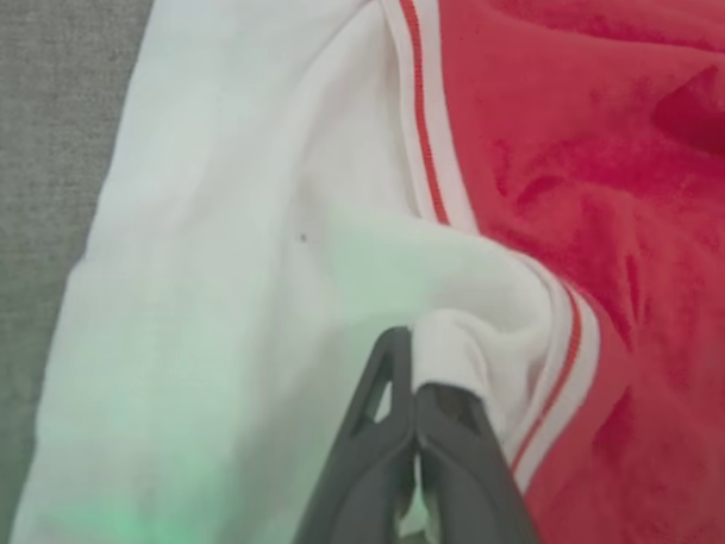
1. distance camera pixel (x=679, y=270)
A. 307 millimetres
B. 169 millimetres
B. 169 millimetres
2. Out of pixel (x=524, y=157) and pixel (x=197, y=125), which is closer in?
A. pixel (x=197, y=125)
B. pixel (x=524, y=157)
A. pixel (x=197, y=125)
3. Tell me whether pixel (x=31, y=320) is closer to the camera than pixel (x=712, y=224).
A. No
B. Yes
B. Yes
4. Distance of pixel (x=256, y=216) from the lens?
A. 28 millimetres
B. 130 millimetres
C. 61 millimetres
B. 130 millimetres
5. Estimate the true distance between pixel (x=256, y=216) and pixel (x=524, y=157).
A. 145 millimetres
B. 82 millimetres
B. 82 millimetres
